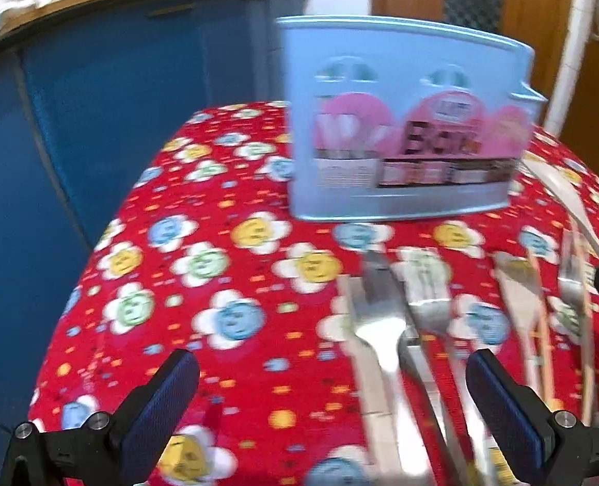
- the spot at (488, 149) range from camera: 19.5 centimetres
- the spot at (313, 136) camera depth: 19.1 centimetres
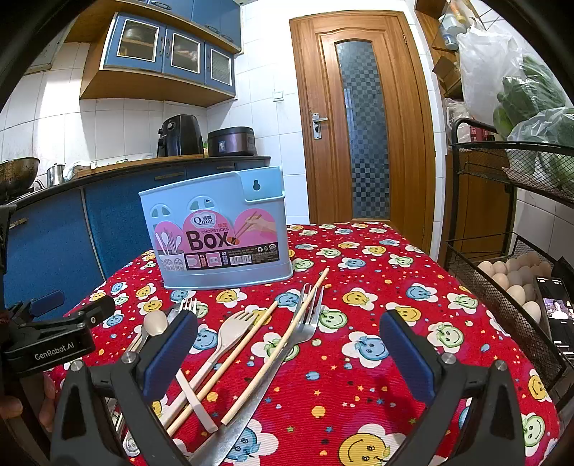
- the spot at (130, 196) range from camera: 58.8 centimetres
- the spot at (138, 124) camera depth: 94.8 centimetres
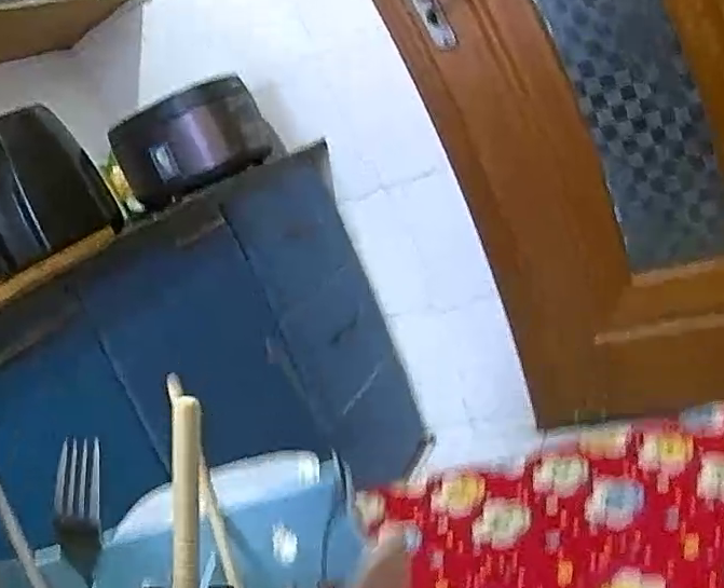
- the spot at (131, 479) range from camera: 84.6 centimetres
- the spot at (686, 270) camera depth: 126.3 centimetres
